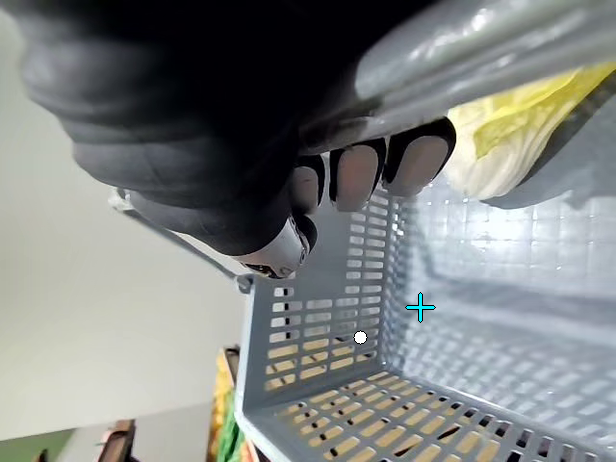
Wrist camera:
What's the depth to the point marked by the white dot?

around 32.2 cm

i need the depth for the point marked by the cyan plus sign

around 31.0 cm

